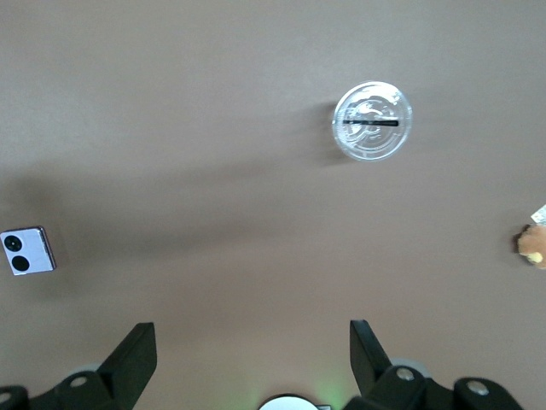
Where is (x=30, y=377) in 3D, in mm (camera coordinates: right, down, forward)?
(-519, 361, 694)

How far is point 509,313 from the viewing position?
630mm

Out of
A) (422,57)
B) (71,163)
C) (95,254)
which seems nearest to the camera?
(422,57)

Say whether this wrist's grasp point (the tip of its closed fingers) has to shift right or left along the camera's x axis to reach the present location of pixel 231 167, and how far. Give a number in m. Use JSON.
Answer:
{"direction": "left", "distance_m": 0.064}

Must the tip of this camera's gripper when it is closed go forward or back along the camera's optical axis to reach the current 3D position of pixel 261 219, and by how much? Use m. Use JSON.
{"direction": "forward", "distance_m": 0.428}

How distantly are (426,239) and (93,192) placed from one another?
605 millimetres

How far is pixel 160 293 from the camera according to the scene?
2.086 feet

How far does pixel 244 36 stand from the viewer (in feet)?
1.686

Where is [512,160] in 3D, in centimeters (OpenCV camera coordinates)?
(40.2, -7.8, 55.4)

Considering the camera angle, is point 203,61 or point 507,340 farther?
point 507,340

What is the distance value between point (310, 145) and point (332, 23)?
0.620ft

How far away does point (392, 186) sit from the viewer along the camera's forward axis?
0.572m

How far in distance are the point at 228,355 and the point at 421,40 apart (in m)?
0.668

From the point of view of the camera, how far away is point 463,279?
614 millimetres

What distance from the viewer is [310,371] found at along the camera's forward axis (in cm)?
67.5

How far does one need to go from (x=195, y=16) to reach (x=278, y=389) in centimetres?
71.3

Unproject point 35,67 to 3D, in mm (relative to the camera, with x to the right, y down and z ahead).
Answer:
(-391, -227, 533)

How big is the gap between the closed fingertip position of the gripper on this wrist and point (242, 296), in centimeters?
48.6

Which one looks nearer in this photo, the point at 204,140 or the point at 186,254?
the point at 204,140

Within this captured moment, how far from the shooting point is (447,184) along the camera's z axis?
1.863ft

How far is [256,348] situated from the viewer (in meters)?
0.664

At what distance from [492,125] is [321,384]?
0.587 meters

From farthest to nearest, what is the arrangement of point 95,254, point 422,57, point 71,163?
point 95,254, point 71,163, point 422,57

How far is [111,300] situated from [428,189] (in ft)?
2.064

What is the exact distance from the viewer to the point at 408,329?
644 millimetres

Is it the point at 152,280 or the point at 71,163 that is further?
the point at 152,280

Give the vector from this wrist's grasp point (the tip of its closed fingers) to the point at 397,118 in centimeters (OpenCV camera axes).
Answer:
(16.0, -16.7, 23.7)
